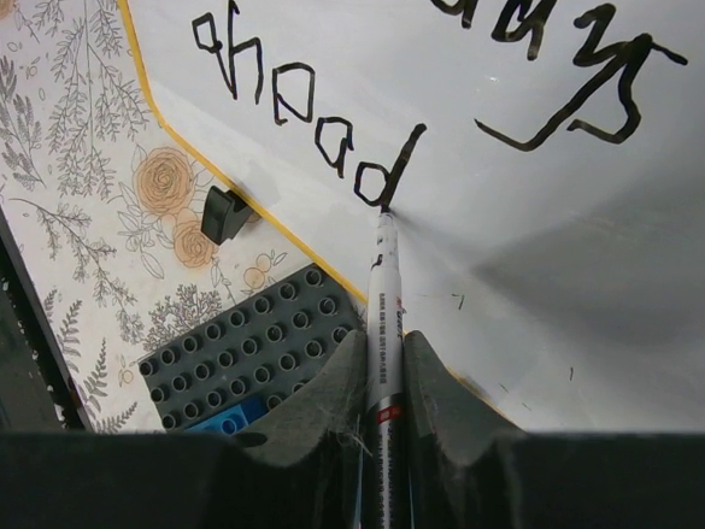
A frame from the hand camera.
the point at <409, 11> distance from viewpoint:
13 centimetres.
depth of the point at <86, 344>:
32 centimetres.
3D distance between the point at <482, 295> and the point at <436, 265>:
2 centimetres.
the point at <436, 265> depth from viewpoint:
18 centimetres.
